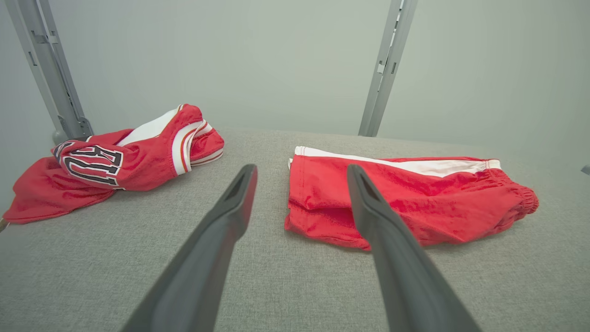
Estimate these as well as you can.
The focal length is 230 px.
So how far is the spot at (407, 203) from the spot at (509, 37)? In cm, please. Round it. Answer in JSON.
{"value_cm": 81}
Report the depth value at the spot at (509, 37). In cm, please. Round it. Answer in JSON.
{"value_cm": 68}
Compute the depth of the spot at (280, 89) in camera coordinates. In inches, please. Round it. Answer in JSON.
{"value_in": 29}
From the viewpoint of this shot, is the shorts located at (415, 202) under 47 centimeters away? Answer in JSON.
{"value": true}
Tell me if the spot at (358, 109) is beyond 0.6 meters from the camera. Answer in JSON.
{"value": true}
